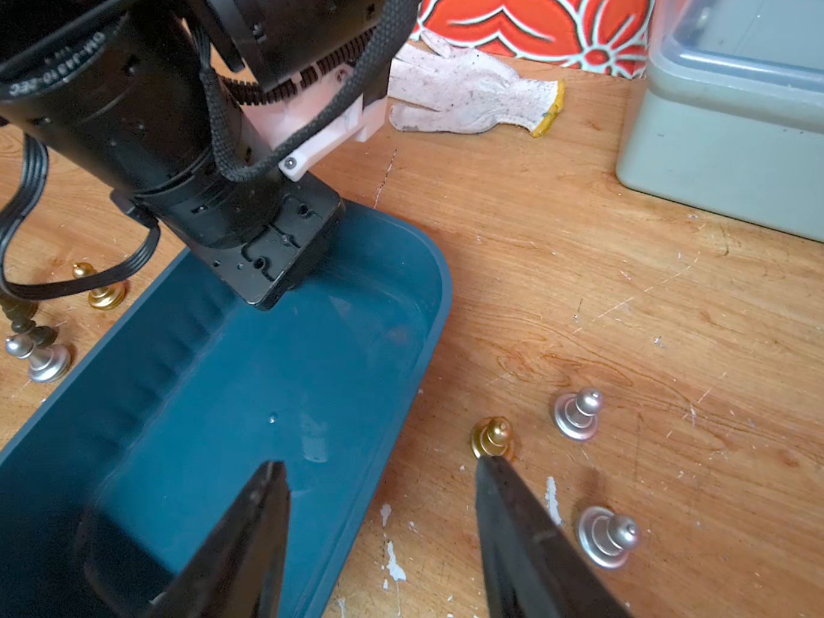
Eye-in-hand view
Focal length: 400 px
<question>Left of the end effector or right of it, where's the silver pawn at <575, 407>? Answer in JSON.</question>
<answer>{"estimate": "right"}</answer>
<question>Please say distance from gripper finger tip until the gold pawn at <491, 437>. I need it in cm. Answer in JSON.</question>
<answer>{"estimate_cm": 13.4}</answer>
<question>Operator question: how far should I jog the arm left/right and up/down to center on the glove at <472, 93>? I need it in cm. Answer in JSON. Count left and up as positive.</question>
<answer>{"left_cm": -9.0, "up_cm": 3.7}</answer>
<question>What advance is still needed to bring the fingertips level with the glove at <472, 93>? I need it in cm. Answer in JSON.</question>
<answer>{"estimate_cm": 38.2}</answer>
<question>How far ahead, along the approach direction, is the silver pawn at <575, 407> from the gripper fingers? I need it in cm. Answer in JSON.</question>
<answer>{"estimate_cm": 11.1}</answer>
